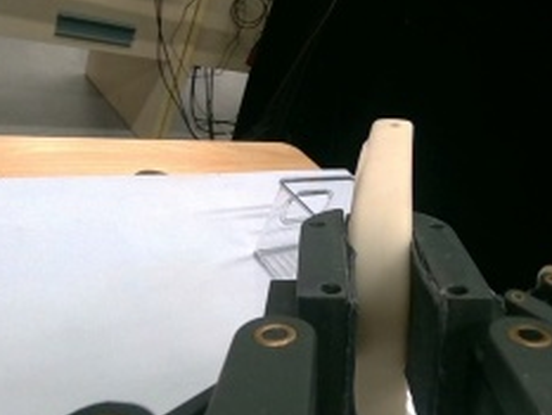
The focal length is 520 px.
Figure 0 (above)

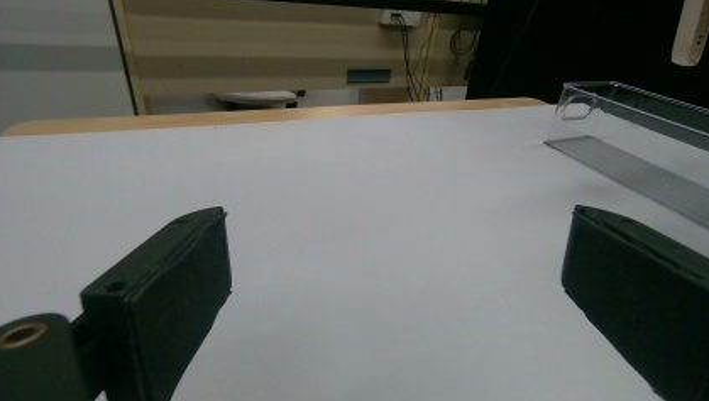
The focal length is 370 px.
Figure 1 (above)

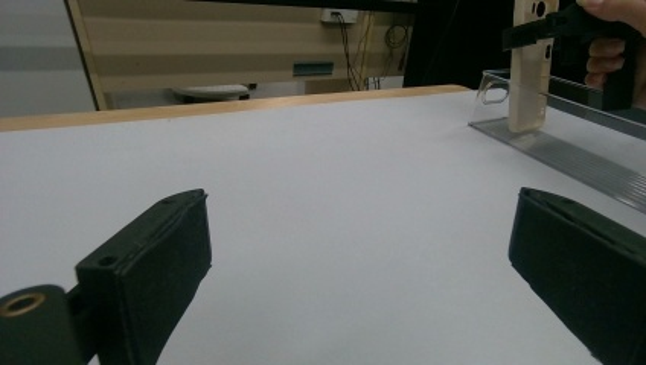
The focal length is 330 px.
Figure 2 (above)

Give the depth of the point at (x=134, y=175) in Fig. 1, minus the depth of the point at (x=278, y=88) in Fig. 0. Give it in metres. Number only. -1.239
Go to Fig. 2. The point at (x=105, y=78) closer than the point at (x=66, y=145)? no
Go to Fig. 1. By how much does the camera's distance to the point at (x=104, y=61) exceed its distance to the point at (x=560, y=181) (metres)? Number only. 0.786
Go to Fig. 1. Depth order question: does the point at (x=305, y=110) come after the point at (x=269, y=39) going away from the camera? no
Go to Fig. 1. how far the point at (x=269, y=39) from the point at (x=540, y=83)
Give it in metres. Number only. 1.019
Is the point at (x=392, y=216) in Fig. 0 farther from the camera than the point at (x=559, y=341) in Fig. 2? no
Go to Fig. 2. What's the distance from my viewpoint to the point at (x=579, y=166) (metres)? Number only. 0.374
